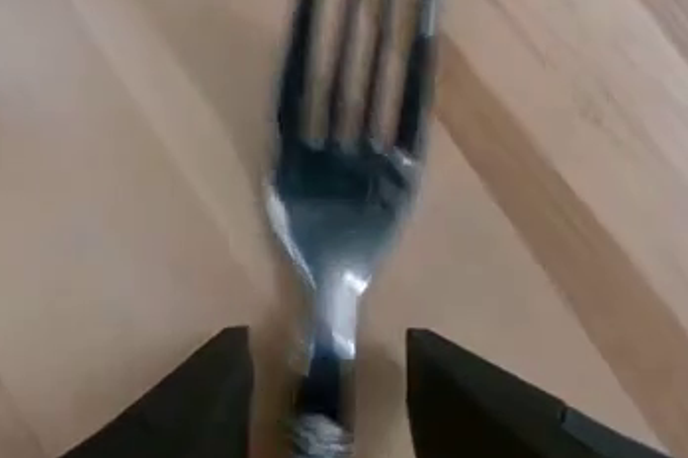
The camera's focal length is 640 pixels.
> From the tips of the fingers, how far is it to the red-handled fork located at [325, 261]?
Looks like 0.015 meters.
